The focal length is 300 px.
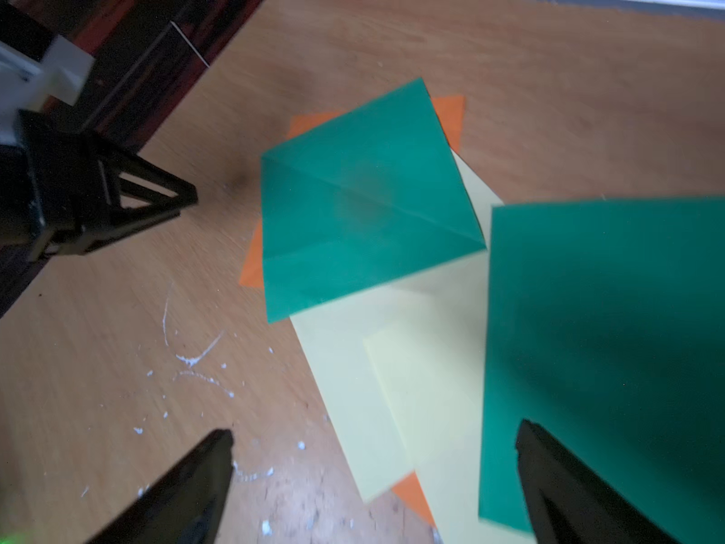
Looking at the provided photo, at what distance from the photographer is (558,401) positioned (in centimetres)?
17.6

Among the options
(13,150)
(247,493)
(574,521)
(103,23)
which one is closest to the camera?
(574,521)

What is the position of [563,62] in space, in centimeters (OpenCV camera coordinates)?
(16.8, -16.3, 24.9)

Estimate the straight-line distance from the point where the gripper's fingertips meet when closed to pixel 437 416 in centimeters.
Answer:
11.6

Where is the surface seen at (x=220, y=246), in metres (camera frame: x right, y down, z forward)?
(-0.147, -0.025, 0.318)

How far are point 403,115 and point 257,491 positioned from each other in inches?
12.45

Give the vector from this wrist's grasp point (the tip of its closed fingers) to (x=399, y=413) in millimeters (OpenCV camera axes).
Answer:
(23, 38, 108)

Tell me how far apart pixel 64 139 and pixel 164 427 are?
21.6cm

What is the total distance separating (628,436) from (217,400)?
0.920 ft

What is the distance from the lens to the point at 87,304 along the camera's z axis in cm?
36.4

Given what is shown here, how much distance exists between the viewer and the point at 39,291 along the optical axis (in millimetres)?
411

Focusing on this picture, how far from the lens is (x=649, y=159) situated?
0.661 ft

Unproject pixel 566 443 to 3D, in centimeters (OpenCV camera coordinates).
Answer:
(11.4, 8.9, 16.8)

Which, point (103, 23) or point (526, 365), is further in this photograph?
point (103, 23)

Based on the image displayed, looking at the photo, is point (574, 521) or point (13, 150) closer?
point (574, 521)

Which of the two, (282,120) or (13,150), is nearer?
(13,150)

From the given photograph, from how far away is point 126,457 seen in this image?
10.68 inches

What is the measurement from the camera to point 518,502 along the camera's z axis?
0.271 feet

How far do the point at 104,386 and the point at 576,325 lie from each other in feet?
1.36

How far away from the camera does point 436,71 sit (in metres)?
0.29

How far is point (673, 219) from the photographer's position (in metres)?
0.18

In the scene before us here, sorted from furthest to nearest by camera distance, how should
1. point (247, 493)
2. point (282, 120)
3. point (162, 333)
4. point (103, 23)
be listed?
1. point (103, 23)
2. point (282, 120)
3. point (162, 333)
4. point (247, 493)

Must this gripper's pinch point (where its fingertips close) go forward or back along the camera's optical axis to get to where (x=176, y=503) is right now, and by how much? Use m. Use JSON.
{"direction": "back", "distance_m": 0.034}

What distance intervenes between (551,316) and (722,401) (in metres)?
0.08

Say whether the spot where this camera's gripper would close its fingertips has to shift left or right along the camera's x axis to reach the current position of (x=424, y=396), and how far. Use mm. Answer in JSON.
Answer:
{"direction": "right", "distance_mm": 39}

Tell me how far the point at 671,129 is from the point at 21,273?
760 mm

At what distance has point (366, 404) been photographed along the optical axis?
0.21m
